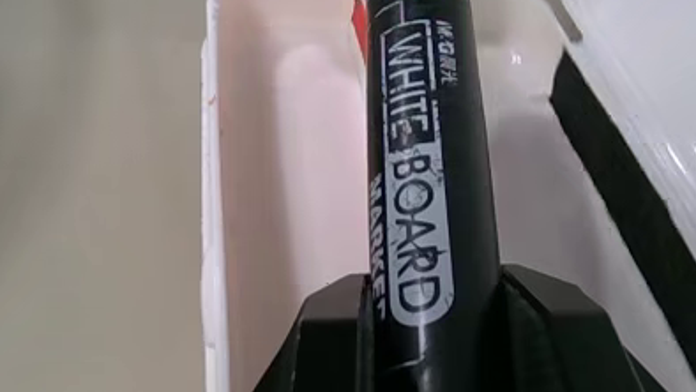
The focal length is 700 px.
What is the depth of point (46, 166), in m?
0.182
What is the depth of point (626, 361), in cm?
6.9
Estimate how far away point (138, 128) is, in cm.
19.0
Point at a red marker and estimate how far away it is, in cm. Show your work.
Position in the image: (417, 170)
Opposite edges: (369, 210), (494, 202)
Apparent size = √((494 - 369)² + (210 - 202)²) = 125 px
Real size ≈ 1.7 cm
Distance = focal length × real size / apparent size = 700 × 1.7 / 125 = 9.5 cm
